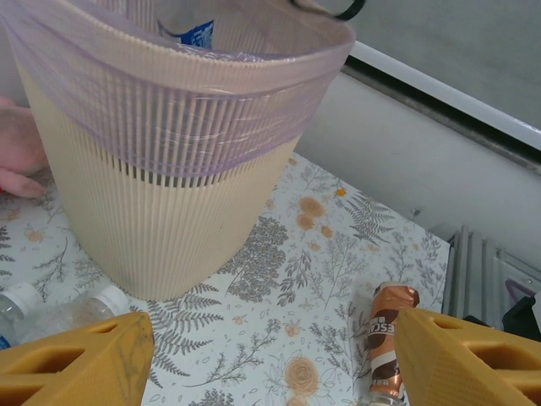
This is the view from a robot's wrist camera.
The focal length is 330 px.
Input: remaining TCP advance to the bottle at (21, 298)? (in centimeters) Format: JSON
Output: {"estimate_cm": 16.5}
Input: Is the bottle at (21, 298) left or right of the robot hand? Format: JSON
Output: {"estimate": "left"}
